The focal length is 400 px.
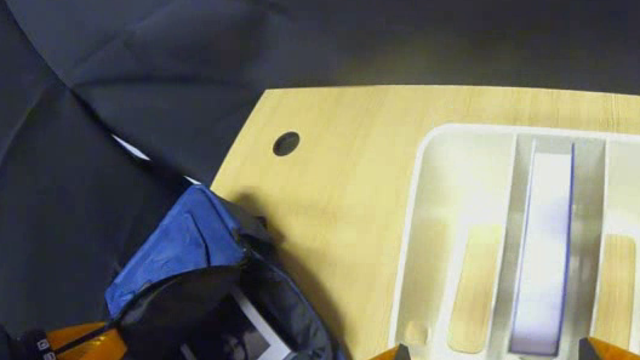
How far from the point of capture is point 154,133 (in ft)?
2.607

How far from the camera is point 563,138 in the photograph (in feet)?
0.890

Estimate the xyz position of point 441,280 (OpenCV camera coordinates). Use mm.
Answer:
(134, 132, 413)

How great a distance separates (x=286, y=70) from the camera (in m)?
0.688

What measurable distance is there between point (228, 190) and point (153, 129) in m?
0.249

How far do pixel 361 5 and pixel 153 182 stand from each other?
0.779 metres

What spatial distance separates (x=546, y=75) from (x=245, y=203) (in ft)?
1.770

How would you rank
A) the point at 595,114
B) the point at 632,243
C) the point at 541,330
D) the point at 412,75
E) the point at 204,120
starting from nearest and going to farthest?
the point at 541,330 < the point at 632,243 < the point at 595,114 < the point at 412,75 < the point at 204,120

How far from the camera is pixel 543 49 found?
389 mm

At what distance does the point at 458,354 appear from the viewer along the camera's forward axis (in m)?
0.376

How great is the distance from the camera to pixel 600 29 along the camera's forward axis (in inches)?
11.93

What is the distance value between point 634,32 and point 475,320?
0.416 meters

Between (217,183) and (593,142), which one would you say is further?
(217,183)

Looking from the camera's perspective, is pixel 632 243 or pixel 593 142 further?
pixel 632 243

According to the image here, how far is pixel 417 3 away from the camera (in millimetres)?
384

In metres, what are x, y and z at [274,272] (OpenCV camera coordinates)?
(-0.064, 0.129, 0.485)

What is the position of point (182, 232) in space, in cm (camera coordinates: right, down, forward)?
(-20.9, 8.1, 54.1)

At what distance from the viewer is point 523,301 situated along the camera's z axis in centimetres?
18.1

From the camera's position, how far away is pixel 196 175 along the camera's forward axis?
1.001m

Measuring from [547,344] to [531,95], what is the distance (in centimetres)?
48.3

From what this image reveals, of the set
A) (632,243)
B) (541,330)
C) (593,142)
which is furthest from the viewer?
(632,243)

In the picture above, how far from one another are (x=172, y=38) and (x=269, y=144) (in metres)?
0.292
